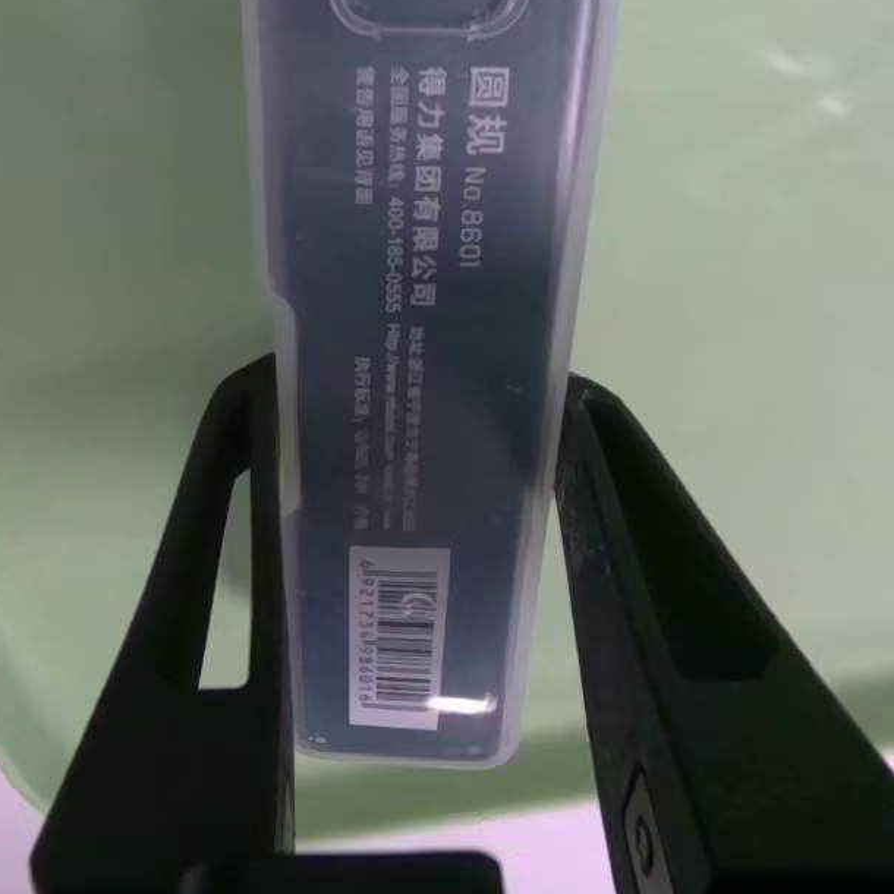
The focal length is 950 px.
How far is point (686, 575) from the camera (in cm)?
11.4
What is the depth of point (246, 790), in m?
0.089
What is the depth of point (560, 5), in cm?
11.0
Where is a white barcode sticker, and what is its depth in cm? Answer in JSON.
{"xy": [400, 633], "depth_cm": 15.6}
